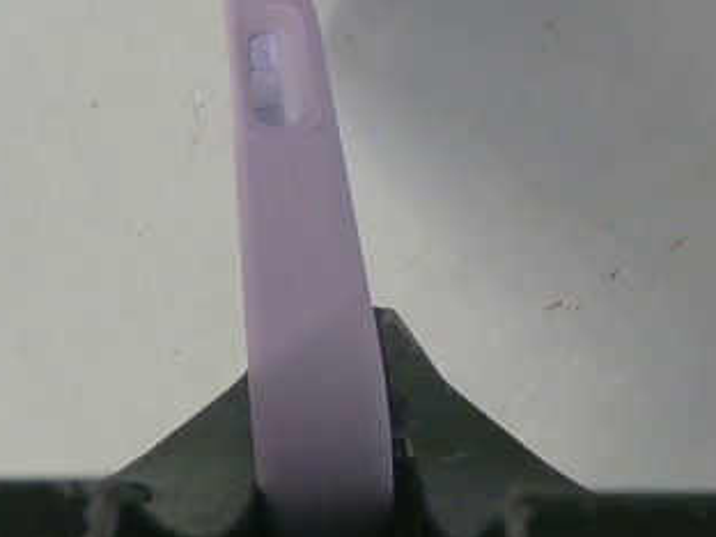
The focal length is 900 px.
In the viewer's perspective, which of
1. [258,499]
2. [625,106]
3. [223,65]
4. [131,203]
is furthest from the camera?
[131,203]

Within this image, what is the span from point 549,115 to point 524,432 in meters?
0.078

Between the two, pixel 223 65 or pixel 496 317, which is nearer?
pixel 496 317

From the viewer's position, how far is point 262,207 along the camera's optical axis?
96 mm

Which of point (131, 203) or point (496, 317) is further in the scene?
point (131, 203)

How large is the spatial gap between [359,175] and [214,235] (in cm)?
5.2

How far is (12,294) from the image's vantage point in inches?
12.12

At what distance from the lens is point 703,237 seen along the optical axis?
200 millimetres

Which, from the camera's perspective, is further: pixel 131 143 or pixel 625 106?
pixel 131 143

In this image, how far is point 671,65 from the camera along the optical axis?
198 mm

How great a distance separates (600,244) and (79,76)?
0.171m

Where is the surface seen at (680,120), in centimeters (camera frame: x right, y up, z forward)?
(7.2, 3.3, 19.9)

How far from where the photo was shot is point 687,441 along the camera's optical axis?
0.207m

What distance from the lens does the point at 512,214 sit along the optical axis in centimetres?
22.0

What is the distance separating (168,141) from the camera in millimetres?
268

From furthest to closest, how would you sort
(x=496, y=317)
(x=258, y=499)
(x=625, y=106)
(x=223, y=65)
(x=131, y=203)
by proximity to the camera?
(x=131, y=203), (x=223, y=65), (x=496, y=317), (x=625, y=106), (x=258, y=499)

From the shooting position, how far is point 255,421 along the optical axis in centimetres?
8.2

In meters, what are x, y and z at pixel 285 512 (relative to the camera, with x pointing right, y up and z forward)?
(-0.007, -0.022, 0.082)

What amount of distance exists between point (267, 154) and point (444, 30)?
135 millimetres

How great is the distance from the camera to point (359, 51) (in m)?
0.234

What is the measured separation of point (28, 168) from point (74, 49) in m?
0.044

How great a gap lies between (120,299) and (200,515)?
226 mm

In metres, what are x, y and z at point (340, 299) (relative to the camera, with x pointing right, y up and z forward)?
(-0.002, -0.003, 0.089)
